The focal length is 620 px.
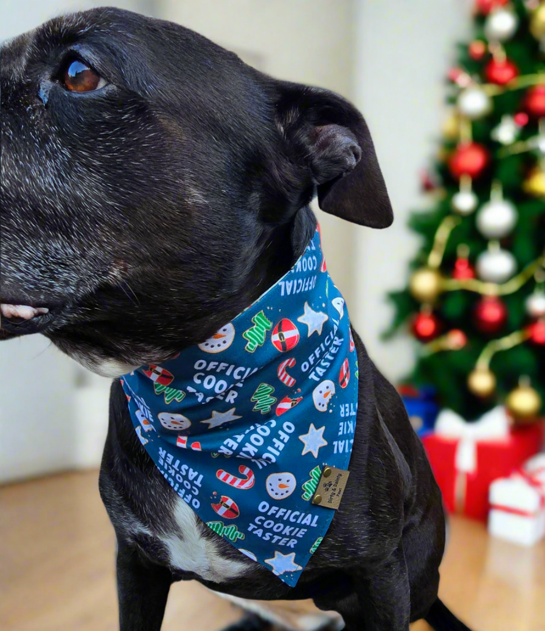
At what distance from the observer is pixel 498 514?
189cm

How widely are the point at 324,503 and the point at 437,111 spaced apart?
94.0 inches

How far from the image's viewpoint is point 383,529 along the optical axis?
0.82 metres

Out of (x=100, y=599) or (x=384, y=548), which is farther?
(x=100, y=599)

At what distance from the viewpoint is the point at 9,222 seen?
0.66 m

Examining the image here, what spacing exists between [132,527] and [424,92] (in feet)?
8.27

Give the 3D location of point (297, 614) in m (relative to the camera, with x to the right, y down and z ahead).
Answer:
(0.05, 0.56, 1.16)

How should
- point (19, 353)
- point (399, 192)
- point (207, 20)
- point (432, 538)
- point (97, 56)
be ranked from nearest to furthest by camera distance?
point (97, 56), point (432, 538), point (19, 353), point (207, 20), point (399, 192)

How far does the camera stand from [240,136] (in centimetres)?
77

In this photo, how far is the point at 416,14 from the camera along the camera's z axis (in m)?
2.81

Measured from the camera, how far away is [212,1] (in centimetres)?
229

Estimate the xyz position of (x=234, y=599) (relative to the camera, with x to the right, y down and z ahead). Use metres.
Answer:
(-0.07, 0.51, 1.12)

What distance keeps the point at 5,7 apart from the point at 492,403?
1.95 metres

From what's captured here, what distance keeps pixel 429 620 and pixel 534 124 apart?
168 centimetres

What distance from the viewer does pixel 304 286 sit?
82 centimetres

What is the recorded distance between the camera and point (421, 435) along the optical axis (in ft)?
7.24

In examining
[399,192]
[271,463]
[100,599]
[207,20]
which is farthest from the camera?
[399,192]

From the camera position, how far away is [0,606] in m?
1.33

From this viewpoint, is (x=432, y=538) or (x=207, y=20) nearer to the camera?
(x=432, y=538)

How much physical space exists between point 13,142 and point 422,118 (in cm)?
248

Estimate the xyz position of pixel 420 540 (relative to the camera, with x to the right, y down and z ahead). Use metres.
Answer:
(0.24, 0.36, 1.00)

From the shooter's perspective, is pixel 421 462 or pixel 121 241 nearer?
pixel 121 241

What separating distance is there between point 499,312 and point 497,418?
0.36 meters
